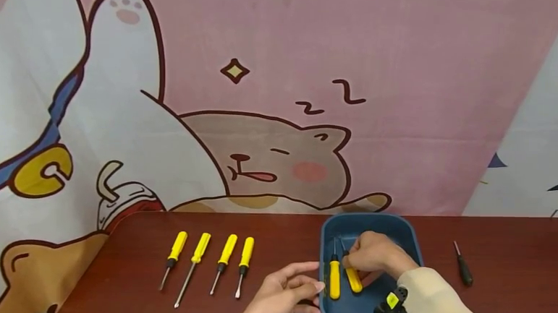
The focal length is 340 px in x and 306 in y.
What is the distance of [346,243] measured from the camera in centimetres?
63.0

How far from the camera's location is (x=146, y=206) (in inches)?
30.34

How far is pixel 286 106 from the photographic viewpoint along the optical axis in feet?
1.766

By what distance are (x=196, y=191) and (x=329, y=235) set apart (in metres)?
0.294

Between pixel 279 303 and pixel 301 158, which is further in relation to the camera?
pixel 301 158

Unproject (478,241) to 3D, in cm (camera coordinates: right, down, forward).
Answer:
(38.4, 18.2, 61.2)

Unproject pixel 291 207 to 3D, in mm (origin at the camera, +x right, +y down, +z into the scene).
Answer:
(28, 122, 717)

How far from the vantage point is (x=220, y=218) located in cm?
73.7

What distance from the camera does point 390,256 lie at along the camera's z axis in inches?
17.98

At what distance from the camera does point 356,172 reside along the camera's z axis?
24.26 inches

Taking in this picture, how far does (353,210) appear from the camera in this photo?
27.18 inches

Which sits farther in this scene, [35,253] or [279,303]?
[35,253]

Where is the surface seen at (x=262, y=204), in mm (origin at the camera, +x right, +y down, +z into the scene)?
(-33, 114, 721)

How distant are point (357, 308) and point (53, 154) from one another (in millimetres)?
538

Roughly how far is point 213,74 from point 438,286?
44.1 centimetres

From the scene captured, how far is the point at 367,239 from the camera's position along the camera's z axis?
20.92 inches

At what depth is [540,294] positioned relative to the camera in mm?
491

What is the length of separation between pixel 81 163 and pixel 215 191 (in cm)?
23.7

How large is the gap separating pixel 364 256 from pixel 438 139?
246 millimetres

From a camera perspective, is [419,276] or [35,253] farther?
[35,253]

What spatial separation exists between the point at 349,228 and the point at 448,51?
1.184ft
